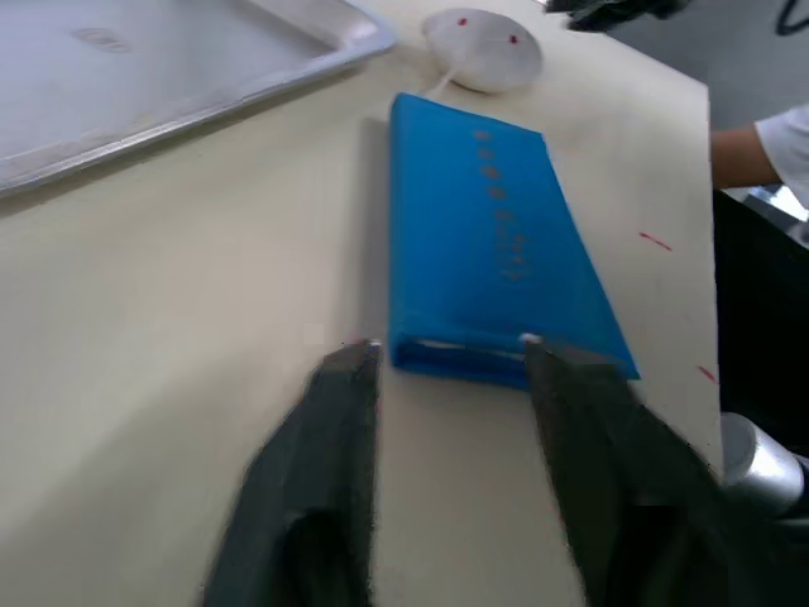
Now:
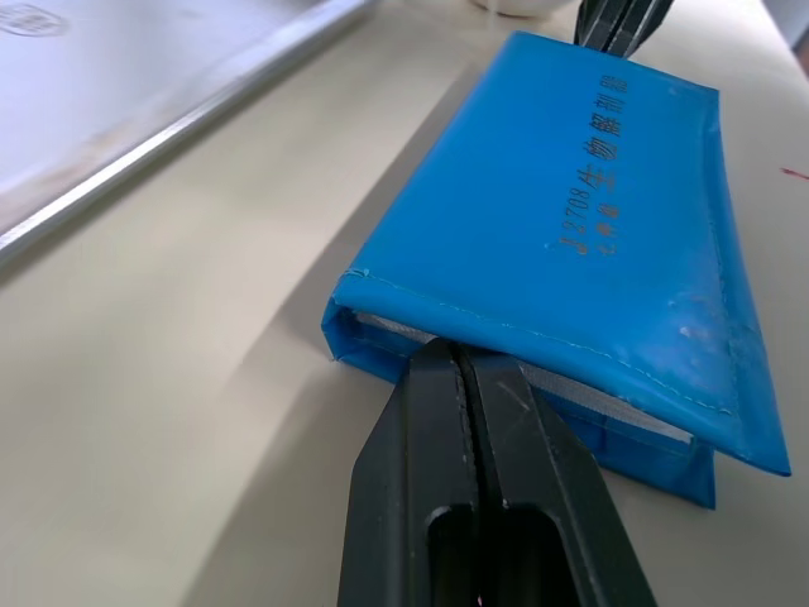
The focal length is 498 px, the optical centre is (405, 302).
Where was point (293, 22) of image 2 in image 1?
[288, 69]
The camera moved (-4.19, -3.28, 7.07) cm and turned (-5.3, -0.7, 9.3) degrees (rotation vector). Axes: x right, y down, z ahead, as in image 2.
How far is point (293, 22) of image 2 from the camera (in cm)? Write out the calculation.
In image 1: (288, 69)
Lens distortion: small
Without the rotation = (288, 69) rotated by (5.3, 0.7, -9.3) degrees = (247, 34)
Shift in x = 247 - 293 = -46 px
Pixels from centre = 247 - 405 = -158 px
Depth = (focal length * move right - pixels from centre * move ahead) / shift = (498 * (-4.19) - (-158) * 7.07) / (-46) = (-2086.62 - (-1117.06)) / (-46) = -969.56 / (-46) = 21.1 cm
